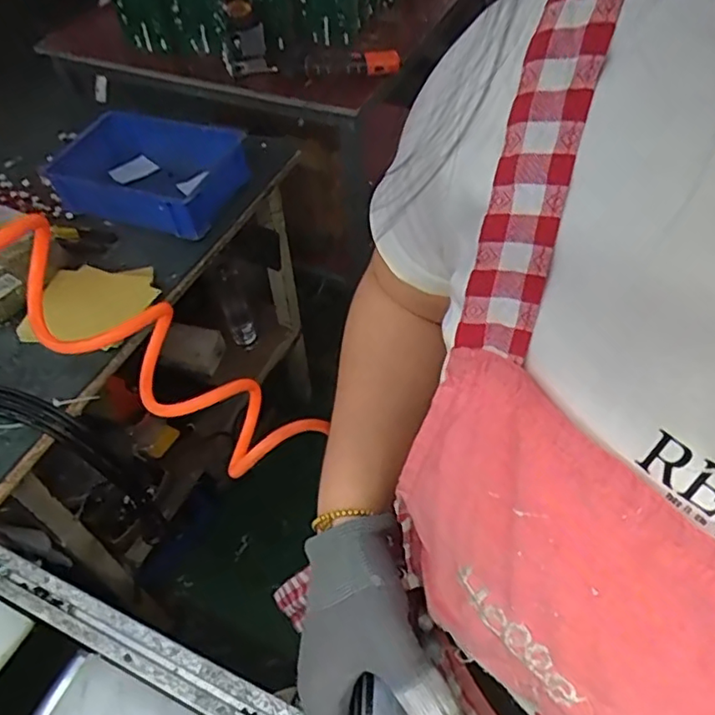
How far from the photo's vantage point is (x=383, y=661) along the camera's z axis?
0.967 ft

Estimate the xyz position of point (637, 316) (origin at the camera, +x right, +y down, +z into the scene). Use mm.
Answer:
(93, -14, 201)

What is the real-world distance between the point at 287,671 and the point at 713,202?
4.265ft

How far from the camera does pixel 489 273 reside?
0.754 ft

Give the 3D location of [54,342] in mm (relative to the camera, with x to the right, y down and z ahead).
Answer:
(-178, -9, 355)

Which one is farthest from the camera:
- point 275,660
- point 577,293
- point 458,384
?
point 275,660

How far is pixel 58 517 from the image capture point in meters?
0.880

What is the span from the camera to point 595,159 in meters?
0.203

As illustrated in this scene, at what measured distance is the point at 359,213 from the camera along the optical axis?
1.584 metres

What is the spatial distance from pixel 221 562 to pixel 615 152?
136.7cm

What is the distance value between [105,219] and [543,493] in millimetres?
919

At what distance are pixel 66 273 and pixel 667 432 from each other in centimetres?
89.6

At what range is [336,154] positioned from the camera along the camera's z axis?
1.443 m

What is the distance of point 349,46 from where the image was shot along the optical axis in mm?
1239

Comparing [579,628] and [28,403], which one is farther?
[28,403]

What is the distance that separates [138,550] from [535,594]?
3.317ft

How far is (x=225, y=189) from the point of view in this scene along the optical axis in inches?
40.53

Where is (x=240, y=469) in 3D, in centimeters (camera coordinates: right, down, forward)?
(-7.8, 7.5, 40.2)

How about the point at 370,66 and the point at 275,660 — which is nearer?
the point at 370,66

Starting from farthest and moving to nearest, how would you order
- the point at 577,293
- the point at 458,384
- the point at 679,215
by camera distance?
1. the point at 458,384
2. the point at 577,293
3. the point at 679,215

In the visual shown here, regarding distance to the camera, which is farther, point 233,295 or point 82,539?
point 233,295

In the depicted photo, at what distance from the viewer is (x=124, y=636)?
60.7 cm

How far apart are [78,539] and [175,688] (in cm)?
44.8
